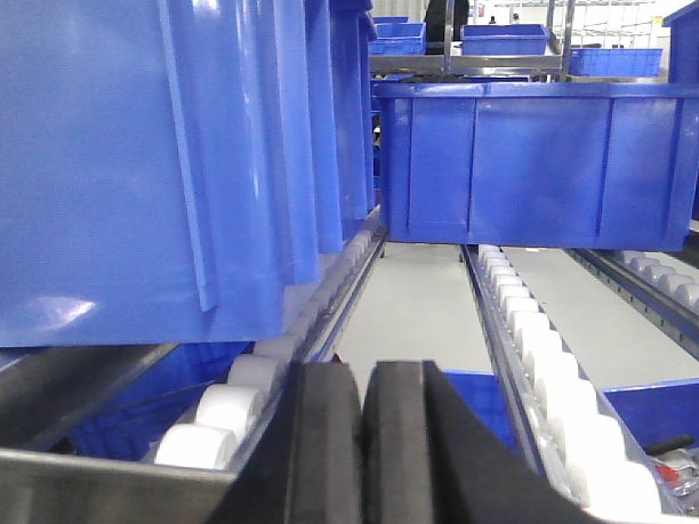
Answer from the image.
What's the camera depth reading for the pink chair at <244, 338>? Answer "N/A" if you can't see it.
N/A
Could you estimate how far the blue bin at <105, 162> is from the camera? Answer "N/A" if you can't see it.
0.223 metres
